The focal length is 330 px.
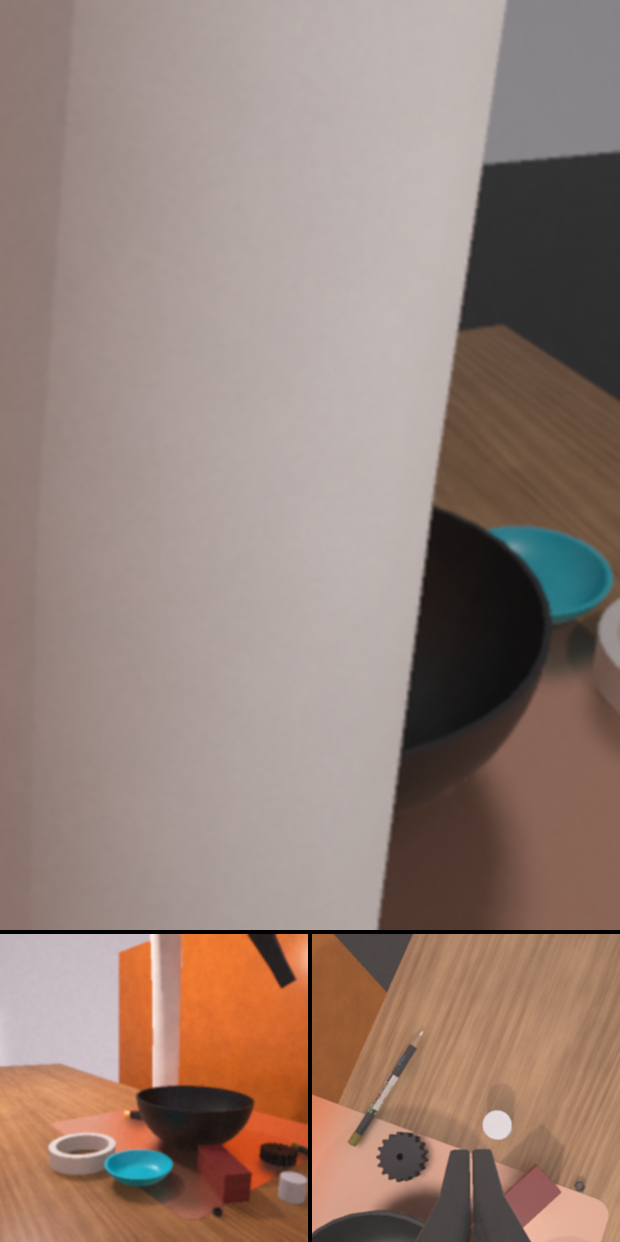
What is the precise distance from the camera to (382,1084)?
1.251 feet

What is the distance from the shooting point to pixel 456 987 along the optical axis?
1.263 feet

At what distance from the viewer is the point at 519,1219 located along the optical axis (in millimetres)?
298

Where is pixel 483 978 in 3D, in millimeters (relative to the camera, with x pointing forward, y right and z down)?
(381, 20, -123)

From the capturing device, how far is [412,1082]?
1.232 feet

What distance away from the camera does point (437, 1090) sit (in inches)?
14.52

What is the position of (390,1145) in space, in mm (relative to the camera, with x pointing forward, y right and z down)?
(349, -80, 61)

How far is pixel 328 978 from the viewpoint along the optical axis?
80.0 cm

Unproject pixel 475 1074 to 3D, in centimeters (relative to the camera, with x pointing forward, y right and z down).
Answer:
(36.4, 1.1, -1.4)

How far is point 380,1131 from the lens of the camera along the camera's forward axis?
372 mm

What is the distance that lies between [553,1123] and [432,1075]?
142 mm

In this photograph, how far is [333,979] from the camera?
2.684 ft

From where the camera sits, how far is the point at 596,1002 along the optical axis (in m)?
0.355
